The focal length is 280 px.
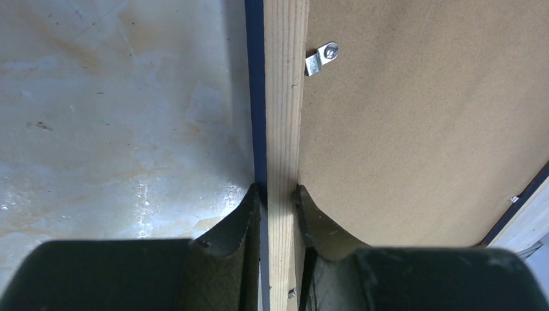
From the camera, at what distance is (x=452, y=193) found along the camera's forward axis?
0.838 ft

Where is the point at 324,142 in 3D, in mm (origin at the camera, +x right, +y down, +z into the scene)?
(24, -7, 147)

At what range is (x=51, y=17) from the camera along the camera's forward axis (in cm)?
7.8

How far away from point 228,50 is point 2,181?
0.092 metres

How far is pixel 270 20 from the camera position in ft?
0.310

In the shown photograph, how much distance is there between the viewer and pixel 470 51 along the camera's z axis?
15.4 centimetres

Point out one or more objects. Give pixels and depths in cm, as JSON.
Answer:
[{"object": "metal turn clip", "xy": [321, 58], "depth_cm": 11.7}, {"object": "wood rail", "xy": [283, 97], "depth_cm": 11.3}]

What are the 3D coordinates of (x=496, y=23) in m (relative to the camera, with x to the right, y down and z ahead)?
(0.116, -0.071, 0.148)

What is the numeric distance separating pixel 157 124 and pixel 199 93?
0.066ft

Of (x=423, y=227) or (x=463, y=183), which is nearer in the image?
(x=463, y=183)

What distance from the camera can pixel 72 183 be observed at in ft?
0.356

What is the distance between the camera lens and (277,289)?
19.6cm

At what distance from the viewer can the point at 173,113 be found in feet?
0.356

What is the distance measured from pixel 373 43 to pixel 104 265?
0.415 feet

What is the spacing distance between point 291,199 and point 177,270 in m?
0.118

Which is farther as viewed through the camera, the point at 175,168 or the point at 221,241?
the point at 175,168

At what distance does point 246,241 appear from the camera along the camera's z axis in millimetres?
78

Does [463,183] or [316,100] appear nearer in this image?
[316,100]
